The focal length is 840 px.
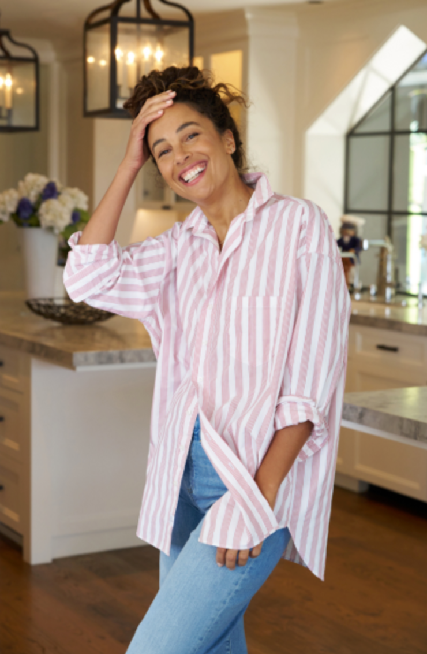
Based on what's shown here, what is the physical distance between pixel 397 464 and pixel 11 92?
2402mm

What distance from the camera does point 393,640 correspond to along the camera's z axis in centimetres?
262

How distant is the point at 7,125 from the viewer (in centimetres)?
365

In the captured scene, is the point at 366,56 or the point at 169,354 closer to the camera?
the point at 169,354

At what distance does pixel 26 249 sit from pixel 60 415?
104cm

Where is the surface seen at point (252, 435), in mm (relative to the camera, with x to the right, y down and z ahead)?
(61, 168, 1310)

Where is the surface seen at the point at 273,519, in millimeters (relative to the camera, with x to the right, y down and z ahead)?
(93, 296, 1295)

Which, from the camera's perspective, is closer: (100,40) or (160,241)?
(160,241)

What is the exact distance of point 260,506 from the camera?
4.21 feet

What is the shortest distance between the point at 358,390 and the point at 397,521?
659 millimetres

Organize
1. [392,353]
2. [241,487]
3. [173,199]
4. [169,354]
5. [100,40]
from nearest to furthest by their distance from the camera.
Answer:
[241,487]
[169,354]
[100,40]
[392,353]
[173,199]

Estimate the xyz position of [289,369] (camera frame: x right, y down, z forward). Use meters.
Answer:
(0.12, 0.07, 1.31)

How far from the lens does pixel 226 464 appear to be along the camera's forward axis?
130 centimetres

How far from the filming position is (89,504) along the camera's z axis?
3275 millimetres

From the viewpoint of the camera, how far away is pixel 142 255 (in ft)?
5.01

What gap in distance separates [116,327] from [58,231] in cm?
65

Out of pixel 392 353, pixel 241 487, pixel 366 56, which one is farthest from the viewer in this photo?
pixel 366 56

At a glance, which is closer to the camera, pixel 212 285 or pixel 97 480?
pixel 212 285

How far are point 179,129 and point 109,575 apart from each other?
2.11 metres

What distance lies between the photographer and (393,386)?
13.0ft

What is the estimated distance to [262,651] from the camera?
254cm

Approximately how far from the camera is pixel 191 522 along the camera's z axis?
4.84 ft

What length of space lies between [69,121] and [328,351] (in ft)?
19.0
